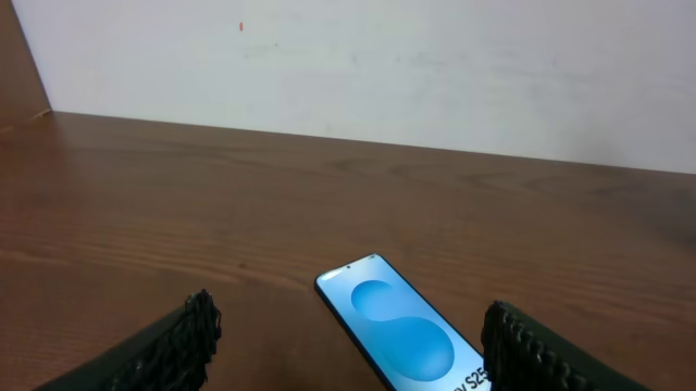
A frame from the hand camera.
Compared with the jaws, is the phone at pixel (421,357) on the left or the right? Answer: Right!
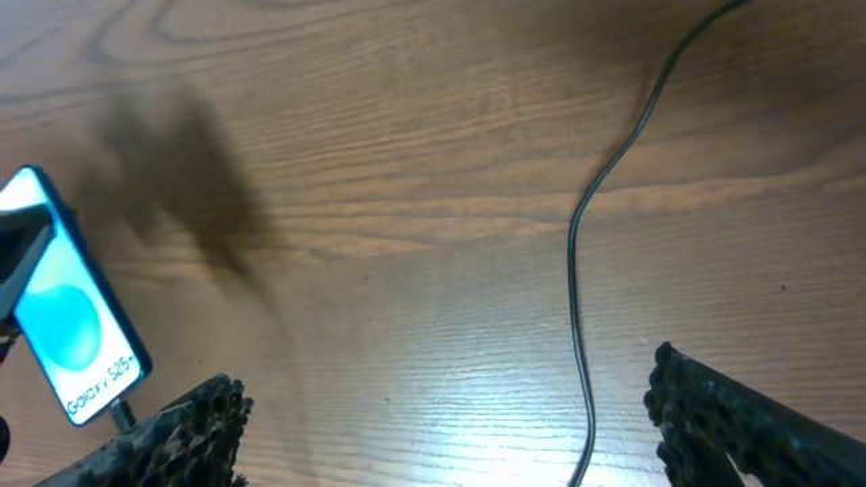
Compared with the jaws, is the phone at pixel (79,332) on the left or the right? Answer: Left!
